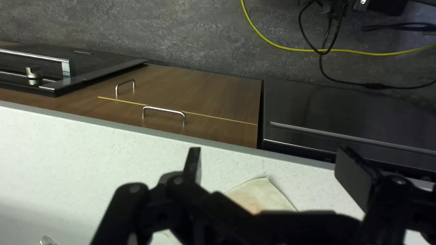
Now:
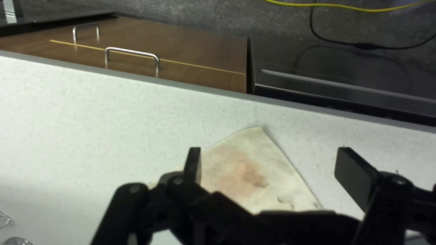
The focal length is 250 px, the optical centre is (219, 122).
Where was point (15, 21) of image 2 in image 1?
[69, 81]
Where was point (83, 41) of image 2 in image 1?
[123, 95]
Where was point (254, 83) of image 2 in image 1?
[263, 138]
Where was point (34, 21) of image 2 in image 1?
[85, 79]
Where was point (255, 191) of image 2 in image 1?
hidden
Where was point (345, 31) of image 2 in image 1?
[354, 73]
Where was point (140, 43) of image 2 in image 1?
[168, 95]
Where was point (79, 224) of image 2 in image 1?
out of view
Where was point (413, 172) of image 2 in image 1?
hidden
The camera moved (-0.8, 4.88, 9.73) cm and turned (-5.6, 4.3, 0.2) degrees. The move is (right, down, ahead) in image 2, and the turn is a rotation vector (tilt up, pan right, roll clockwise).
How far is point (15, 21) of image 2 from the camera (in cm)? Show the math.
Match in image 1: (69, 81)
Lens distortion: small
Without the rotation = (69, 81) rotated by (5.6, -4.3, -0.2) degrees = (38, 53)
Disparity in y = 53 − 21 = 32 px
Pixels from centre = 53 − 122 = -69 px
Depth = (focal length × move down − pixels from centre × move ahead) ÷ disparity = (250 × 4.88 − (-69) × 9.73) ÷ 32 = (1220 − (-671.37)) ÷ 32 = 1891.37 ÷ 32 = 59.1 cm
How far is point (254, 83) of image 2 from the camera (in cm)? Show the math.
Match in image 1: (263, 138)
Lens distortion: small
Without the rotation = (263, 138) rotated by (5.6, -4.3, -0.2) degrees = (244, 113)
Disparity in y = 113 − 83 = 30 px
Pixels from centre = 113 − 122 = -9 px
Depth = (focal length × move down − pixels from centre × move ahead) ÷ disparity = (250 × 4.88 − (-9) × 9.73) ÷ 30 = (1220 − (-87.57)) ÷ 30 = 1307.57 ÷ 30 = 43.6 cm
